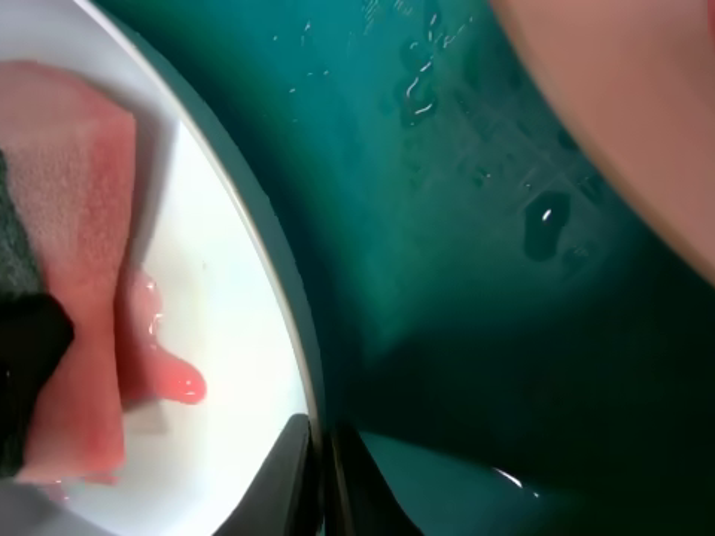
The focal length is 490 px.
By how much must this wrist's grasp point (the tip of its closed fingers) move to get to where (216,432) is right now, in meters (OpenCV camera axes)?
(-0.028, 0.007, 0.026)

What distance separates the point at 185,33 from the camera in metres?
0.10

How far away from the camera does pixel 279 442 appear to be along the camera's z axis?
0.08 m

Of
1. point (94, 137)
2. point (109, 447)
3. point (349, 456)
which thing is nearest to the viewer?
point (349, 456)

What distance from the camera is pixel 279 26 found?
0.09 m

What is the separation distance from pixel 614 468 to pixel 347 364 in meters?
0.05

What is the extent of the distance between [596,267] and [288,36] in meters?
0.07

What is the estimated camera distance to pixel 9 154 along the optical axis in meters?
0.09

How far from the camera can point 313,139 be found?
9.0 cm

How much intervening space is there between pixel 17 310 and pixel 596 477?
4.58 inches

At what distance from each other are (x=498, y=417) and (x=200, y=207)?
73 mm

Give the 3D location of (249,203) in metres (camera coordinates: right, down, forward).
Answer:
(-0.021, -0.012, 0.092)

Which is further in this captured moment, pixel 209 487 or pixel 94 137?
pixel 209 487

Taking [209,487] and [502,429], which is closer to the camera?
[502,429]

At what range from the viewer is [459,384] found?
91 millimetres

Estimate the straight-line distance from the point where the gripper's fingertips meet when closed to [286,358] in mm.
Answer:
19

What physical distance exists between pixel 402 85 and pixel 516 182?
0.02 metres

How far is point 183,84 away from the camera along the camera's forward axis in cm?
9.5

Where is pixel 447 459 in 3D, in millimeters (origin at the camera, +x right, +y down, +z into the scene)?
(18, 38, 97)

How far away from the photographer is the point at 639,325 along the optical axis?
0.08m

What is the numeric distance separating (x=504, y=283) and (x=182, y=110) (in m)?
0.07

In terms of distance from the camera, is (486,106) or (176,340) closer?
(486,106)

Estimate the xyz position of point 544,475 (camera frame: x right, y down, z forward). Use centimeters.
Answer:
(3.3, 3.7, 8.9)

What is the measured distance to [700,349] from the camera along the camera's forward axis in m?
0.07

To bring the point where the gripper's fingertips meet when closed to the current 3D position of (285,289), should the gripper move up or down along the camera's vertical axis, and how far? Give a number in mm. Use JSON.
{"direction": "up", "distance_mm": 30}

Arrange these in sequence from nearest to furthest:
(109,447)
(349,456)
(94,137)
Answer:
(349,456)
(94,137)
(109,447)

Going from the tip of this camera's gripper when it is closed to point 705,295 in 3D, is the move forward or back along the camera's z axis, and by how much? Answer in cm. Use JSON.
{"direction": "back", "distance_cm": 2.3}
